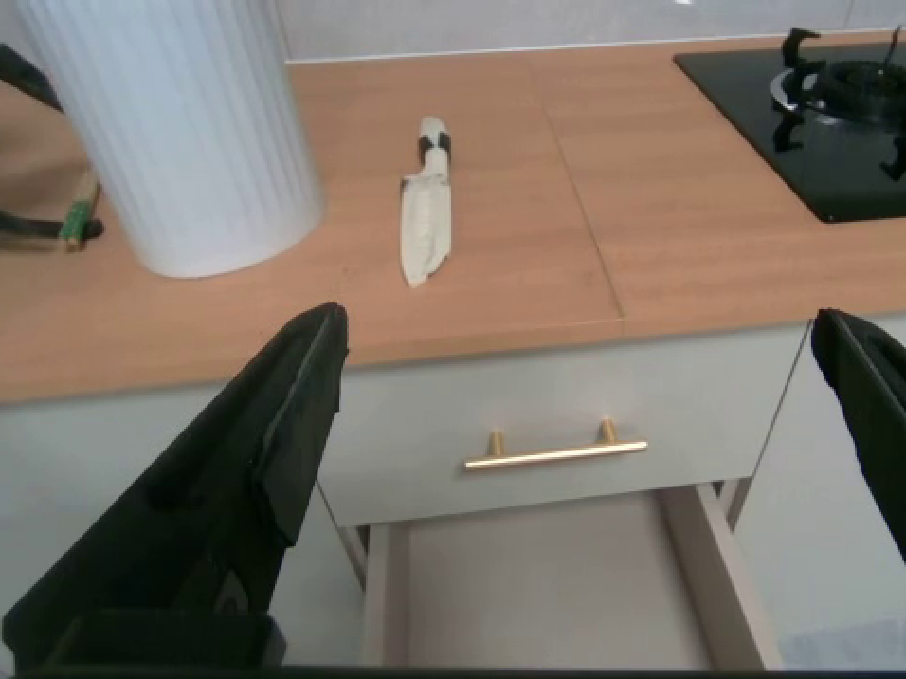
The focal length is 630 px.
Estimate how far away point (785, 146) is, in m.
0.509
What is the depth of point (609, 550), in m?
0.605
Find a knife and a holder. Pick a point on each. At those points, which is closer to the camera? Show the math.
Knife: pixel (427, 200), depth ≈ 44.4 cm
Holder: pixel (173, 133), depth ≈ 34.5 cm
Comparison: 34.5 < 44.4
Answer: holder
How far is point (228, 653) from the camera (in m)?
0.061
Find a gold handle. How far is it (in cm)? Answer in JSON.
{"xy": [552, 450], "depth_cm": 44.4}
